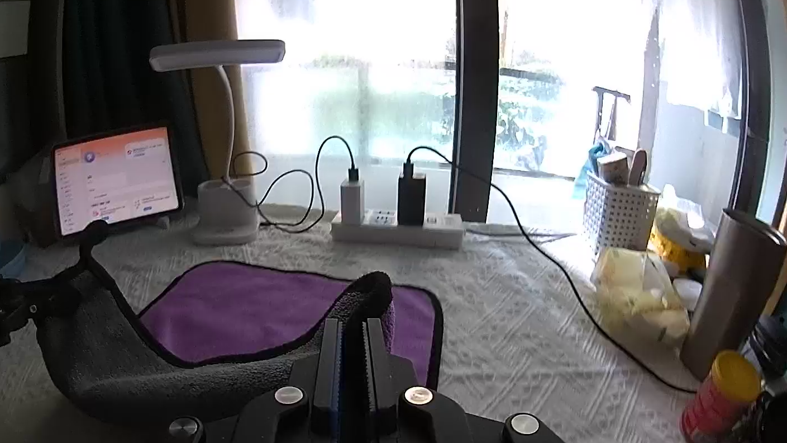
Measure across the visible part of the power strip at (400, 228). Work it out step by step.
Actual span ~ 18.8 cm
Endpoints: (331, 224), (463, 232)
Span in pixels = sqrt((463 - 331)**2 + (232 - 224)**2) = 132 px
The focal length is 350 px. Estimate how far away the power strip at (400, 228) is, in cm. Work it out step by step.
Distance from the camera = focal length * actual span / span in pixels = 350 * 18.8 / 132 = 49.8 cm
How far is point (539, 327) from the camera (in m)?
0.30
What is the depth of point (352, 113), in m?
0.65
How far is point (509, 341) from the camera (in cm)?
28.5
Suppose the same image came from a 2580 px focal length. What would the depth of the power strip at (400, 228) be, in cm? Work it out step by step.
Distance from the camera = focal length * actual span / span in pixels = 2580 * 18.8 / 132 = 367.5 cm
